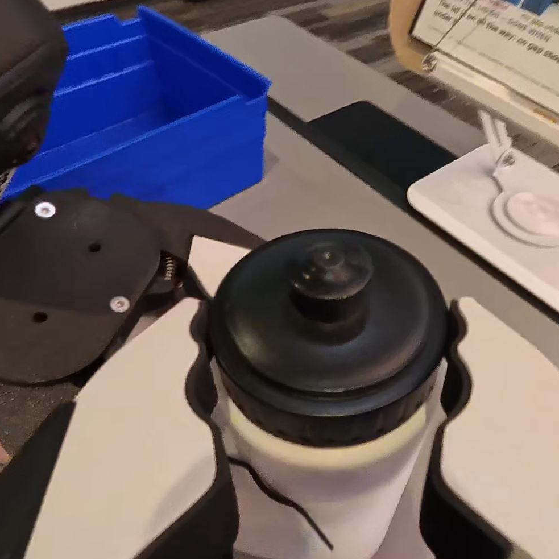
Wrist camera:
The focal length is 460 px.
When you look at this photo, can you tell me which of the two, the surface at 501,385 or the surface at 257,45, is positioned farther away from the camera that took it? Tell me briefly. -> It's the surface at 257,45.
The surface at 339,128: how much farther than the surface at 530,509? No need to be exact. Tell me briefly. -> It's 20 inches deeper.
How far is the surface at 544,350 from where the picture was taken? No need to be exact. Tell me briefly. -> Somewhere near 13 inches.
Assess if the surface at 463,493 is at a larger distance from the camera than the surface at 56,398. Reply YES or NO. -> NO
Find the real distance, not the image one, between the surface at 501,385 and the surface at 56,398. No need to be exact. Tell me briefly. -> I'd say 5 inches.
